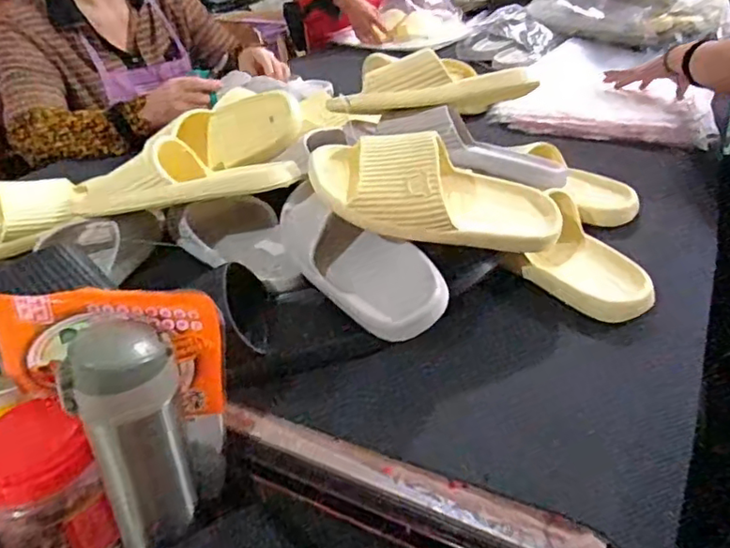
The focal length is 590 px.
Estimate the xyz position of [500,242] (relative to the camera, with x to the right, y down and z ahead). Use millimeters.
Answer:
(129, -30, 550)

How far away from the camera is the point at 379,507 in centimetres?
47.0

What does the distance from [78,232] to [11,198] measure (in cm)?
9.4

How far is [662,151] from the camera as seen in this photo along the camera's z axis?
0.850m

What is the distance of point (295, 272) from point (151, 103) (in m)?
0.523

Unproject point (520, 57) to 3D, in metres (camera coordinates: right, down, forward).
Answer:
(0.318, -0.443, 1.145)

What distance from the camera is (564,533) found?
0.408 m

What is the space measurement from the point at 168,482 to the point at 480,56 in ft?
3.394

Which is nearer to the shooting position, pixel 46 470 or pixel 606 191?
pixel 46 470

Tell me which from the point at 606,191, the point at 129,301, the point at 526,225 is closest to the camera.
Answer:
the point at 129,301

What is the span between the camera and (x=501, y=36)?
48.92 inches

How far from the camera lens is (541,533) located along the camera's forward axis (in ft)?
1.349

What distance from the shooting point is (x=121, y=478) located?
0.480 meters

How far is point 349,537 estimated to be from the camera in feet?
1.622

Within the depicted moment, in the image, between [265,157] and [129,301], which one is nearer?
[129,301]

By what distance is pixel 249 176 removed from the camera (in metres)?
0.667

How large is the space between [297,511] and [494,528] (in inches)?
6.45

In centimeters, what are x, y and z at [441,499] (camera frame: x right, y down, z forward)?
(5.7, 15.8, 44.5)

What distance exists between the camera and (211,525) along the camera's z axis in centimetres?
51.6

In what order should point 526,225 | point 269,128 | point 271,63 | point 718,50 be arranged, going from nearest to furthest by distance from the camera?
1. point 526,225
2. point 269,128
3. point 718,50
4. point 271,63

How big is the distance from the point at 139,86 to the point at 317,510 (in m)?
0.985

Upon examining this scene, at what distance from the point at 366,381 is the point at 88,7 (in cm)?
91.0

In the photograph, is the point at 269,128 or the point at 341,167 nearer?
the point at 341,167
